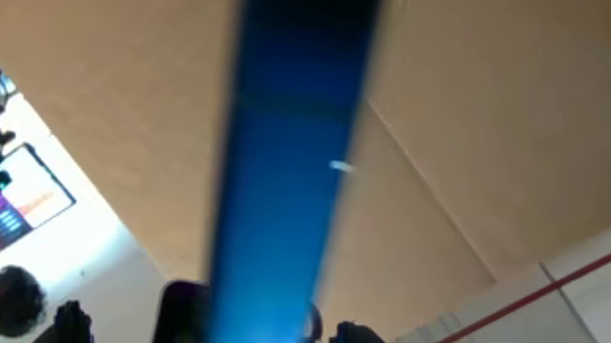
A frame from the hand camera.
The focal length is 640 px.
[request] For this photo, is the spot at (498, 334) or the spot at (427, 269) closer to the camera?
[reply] spot at (427, 269)
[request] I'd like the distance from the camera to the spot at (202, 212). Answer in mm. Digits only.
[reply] 953
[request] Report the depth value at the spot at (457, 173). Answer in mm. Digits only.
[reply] 932
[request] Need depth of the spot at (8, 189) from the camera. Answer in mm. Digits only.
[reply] 2526
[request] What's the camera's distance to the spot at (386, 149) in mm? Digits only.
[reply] 923
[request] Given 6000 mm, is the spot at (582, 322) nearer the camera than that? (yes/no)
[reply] yes
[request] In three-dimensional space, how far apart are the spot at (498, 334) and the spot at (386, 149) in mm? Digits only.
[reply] 2643
